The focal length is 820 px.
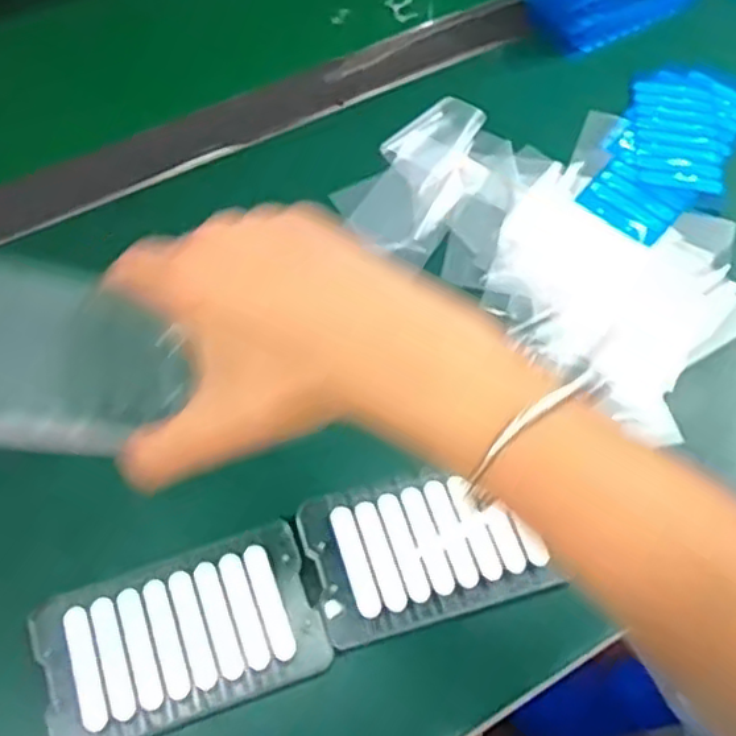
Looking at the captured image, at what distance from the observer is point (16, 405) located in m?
0.286

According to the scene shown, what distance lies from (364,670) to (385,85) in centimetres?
37.2

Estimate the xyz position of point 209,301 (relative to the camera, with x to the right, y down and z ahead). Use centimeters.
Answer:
(-5.6, -2.4, 28.6)

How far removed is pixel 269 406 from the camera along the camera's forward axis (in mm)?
284

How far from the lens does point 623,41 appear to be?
1.945 ft

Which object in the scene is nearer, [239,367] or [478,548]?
[239,367]

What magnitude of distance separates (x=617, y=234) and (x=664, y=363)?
0.089 meters

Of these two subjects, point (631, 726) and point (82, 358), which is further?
point (631, 726)

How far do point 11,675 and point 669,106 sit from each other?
1.693 ft

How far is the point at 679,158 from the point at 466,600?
1.058 feet

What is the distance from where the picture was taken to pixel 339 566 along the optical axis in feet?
1.277

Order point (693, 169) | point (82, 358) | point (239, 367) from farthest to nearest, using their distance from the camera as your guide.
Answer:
point (693, 169) → point (82, 358) → point (239, 367)

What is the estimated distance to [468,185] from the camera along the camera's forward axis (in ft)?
1.688

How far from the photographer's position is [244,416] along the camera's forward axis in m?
0.285

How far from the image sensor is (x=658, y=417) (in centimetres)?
45.0

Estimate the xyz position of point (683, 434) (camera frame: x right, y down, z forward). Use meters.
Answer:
(0.165, 0.034, 0.449)

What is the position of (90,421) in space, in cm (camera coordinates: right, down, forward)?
(-10.5, 2.0, 30.4)

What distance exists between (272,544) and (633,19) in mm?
460

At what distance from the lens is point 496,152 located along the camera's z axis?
0.529 m

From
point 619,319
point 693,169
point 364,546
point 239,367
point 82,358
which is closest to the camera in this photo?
point 239,367

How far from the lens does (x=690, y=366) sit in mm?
469

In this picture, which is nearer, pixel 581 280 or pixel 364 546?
pixel 364 546

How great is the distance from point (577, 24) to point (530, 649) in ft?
1.347
